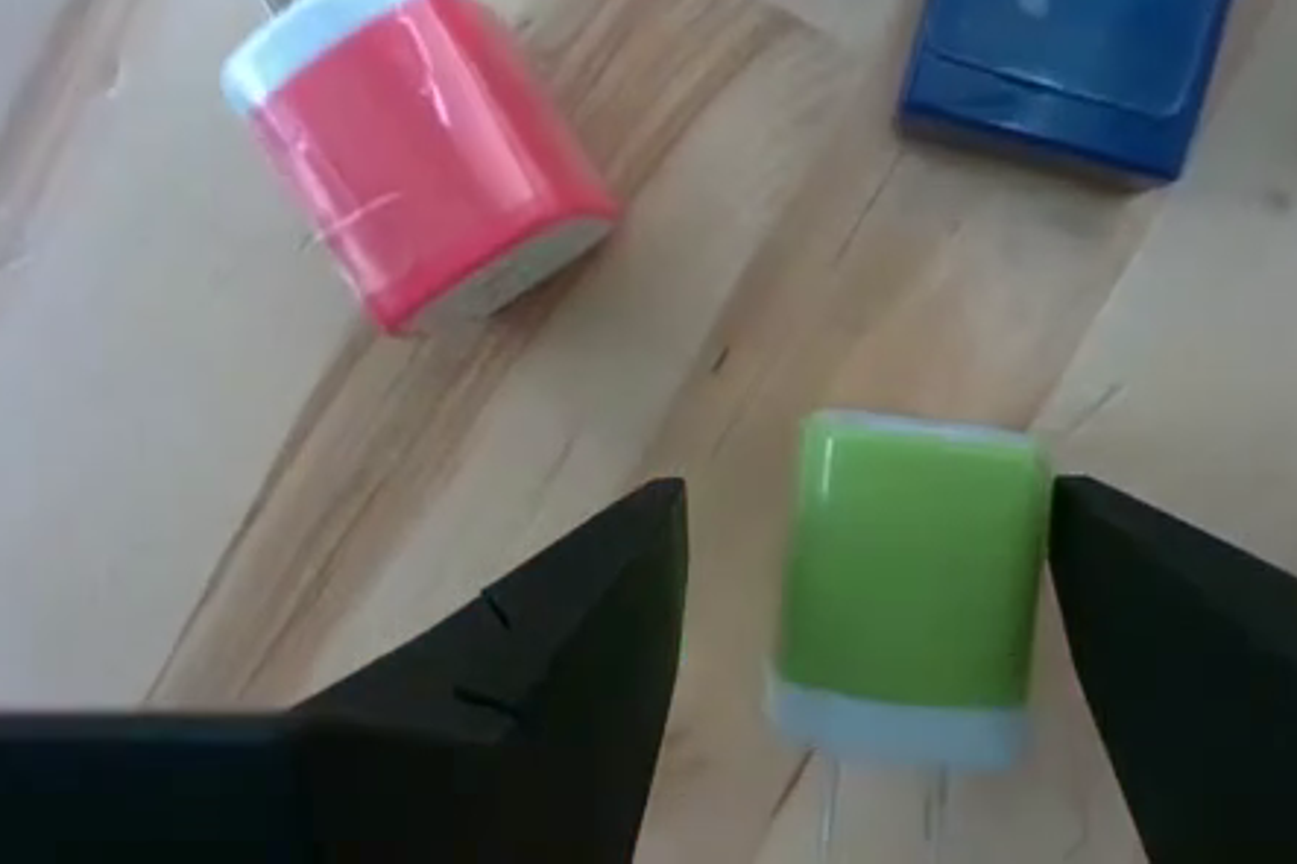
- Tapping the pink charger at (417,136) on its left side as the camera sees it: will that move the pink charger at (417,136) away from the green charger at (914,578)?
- no
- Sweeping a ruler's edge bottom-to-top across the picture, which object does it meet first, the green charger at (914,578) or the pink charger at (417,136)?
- the green charger
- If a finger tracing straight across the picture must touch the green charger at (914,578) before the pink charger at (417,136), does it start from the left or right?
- right
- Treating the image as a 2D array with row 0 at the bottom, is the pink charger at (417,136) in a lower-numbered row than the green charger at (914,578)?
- no
